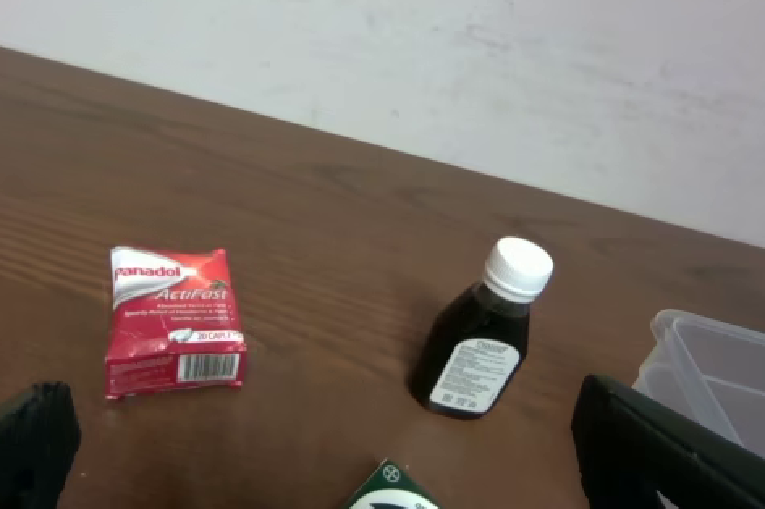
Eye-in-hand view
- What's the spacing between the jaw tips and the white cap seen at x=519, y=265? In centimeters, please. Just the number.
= 19.0
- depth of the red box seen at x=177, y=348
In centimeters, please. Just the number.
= 26.5
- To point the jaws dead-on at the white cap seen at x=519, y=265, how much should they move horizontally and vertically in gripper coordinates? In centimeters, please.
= right by 10.1, down by 6.0
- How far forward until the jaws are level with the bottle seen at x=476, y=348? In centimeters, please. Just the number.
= 14.8
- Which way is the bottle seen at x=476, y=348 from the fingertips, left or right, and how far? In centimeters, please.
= right by 8.6
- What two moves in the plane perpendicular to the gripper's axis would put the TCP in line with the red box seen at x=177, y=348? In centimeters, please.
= left by 6.8, down by 10.3
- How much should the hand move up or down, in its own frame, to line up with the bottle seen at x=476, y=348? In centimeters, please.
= down by 11.1
